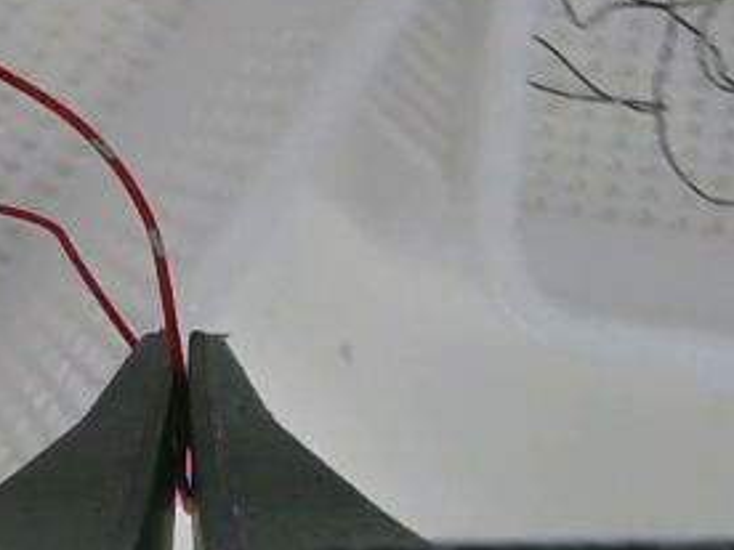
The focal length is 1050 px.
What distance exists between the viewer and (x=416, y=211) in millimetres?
409

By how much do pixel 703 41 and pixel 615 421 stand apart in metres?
0.156

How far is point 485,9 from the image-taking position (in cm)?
30.9

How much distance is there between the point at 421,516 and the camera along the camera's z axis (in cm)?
41.5

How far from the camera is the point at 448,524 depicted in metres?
0.418

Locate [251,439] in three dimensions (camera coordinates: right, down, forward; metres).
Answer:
(-0.011, 0.016, 0.100)

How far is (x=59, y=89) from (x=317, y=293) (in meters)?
0.122

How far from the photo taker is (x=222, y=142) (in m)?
0.309

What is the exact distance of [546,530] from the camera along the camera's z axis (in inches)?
17.03

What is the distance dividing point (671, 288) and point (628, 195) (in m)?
0.062

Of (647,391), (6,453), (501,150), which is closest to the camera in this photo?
(501,150)

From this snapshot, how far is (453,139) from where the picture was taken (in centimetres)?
32.6

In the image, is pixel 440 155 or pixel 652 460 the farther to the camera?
pixel 652 460

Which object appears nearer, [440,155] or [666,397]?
[440,155]

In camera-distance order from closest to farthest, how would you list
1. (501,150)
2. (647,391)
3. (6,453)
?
(501,150)
(6,453)
(647,391)

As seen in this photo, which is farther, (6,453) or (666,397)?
(666,397)

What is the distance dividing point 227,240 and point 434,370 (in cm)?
15.7

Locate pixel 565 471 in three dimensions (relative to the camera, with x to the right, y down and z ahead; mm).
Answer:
(76, 77, 434)

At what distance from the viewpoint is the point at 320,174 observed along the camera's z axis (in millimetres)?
396

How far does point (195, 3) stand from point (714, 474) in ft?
0.927

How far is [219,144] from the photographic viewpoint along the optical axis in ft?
1.016

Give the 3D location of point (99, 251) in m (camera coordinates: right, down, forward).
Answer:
(-0.096, -0.008, 0.366)

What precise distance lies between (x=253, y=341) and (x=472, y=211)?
118 millimetres
